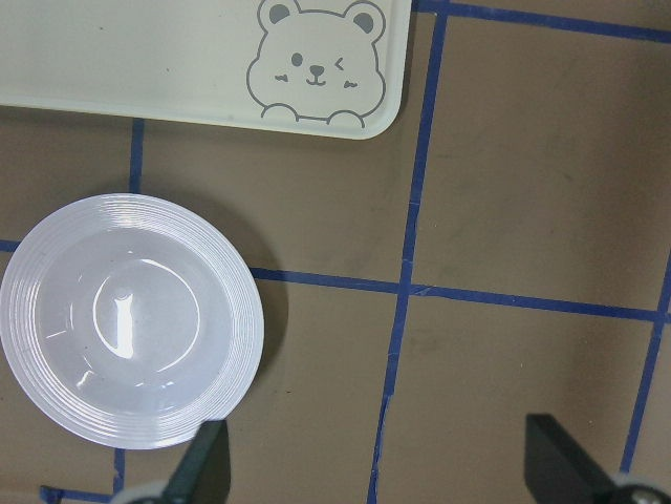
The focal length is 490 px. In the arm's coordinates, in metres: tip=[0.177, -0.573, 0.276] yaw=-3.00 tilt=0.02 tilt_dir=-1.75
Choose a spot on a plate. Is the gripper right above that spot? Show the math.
Plate: pixel (131, 315)
Spot straight below the gripper: (350, 287)
Gap right in the picture ≈ -0.196 m
Gap up in the picture ≈ -0.019 m
Picture right, in the arm's axes = (cos(yaw), sin(yaw)) = (cos(-3.00), sin(-3.00)) = (-0.990, -0.141)
Picture up, in the arm's axes = (-sin(yaw), cos(yaw)) = (0.141, -0.990)
Move = gap right · picture right + gap up · picture up = -0.196 · (-0.990, -0.141) + (-0.019) · (0.141, -0.990) = (0.191, 0.046) m
New position = tip + move = (0.177, -0.573) + (0.191, 0.046) = (0.368, -0.527) m
Distance to move = √(0.191² + 0.046²) = 0.196 m
Lined up (within 0.02 m)? 0.196 ≥ 0.02, so no
